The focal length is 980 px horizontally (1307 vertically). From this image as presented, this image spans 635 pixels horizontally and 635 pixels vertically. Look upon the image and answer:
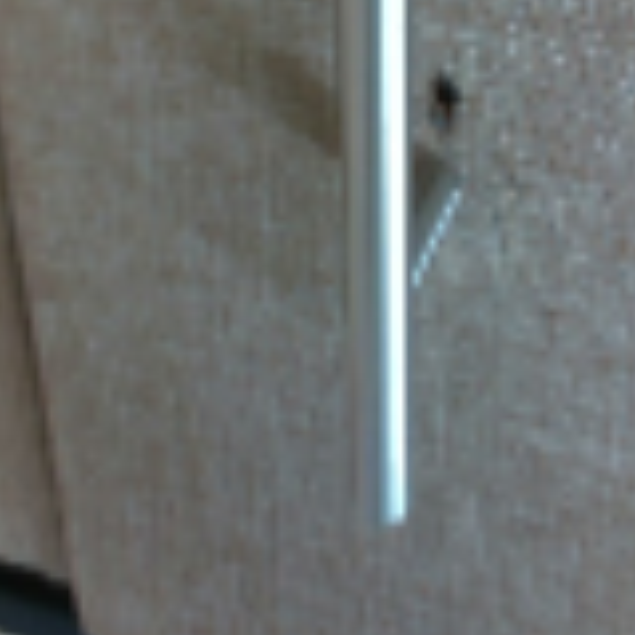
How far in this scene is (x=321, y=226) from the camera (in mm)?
235

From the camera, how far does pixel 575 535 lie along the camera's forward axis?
244 mm

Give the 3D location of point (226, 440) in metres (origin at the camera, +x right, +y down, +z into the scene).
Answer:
(-0.025, 0.025, 0.271)

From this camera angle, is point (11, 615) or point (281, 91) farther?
point (11, 615)

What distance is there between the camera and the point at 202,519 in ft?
0.933

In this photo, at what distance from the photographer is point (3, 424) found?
0.299 meters

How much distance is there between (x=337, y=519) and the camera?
26.9cm

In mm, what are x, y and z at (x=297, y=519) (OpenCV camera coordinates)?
(-5, 42, 273)

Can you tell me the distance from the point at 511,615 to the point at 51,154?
5.88 inches

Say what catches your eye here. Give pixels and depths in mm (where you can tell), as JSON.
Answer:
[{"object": "woven brown drawer", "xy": [178, 218], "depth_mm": 247}, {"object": "handle", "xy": [384, 115]}]

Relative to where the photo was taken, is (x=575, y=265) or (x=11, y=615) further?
(x=11, y=615)

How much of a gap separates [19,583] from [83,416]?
2.82 inches

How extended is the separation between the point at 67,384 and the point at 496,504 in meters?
0.122

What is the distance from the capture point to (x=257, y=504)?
275 mm

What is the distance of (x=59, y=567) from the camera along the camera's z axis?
0.315 metres

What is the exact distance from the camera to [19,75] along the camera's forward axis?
0.247 m
